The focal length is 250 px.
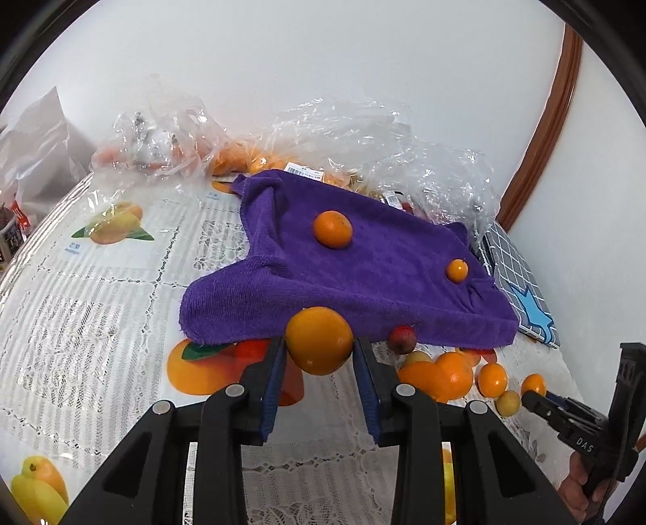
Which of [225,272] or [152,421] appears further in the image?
[225,272]

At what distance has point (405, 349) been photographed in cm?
17.9

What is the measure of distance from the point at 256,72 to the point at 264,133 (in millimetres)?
125

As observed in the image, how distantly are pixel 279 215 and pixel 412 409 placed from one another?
9.30 inches

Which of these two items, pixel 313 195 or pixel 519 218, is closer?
pixel 313 195

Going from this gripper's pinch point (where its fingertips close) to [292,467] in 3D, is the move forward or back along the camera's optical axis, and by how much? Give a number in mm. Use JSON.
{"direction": "back", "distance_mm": 28}

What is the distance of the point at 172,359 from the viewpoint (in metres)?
0.12

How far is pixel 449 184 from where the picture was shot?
1.307 ft

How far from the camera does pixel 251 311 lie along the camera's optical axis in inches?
5.70

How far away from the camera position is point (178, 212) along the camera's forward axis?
21.8 centimetres

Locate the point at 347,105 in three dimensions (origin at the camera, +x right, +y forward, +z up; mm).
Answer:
(46, 334, 288)

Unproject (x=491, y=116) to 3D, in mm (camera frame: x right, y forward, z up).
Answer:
(438, 409, 417)

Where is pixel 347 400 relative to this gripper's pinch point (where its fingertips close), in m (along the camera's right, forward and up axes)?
(0.018, 0.015, -0.042)

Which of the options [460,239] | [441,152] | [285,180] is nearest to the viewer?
[285,180]

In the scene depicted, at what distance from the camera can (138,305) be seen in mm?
134

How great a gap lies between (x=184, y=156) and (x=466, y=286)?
0.42 metres

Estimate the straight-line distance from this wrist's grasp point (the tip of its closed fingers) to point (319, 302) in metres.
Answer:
0.03

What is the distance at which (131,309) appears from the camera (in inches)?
5.09

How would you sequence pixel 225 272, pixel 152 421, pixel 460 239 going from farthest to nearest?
pixel 460 239
pixel 225 272
pixel 152 421

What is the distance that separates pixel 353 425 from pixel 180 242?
19.5 cm

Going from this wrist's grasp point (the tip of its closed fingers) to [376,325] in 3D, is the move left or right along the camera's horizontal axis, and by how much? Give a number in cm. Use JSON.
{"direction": "right", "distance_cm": 4.2}

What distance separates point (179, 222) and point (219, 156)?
14.1cm

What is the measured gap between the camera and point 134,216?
0.19 metres

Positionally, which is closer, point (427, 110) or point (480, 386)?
point (480, 386)

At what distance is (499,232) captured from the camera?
1.521 ft

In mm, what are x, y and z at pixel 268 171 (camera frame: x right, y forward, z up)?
(-61, 275, 130)

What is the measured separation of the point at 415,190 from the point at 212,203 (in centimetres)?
34.3
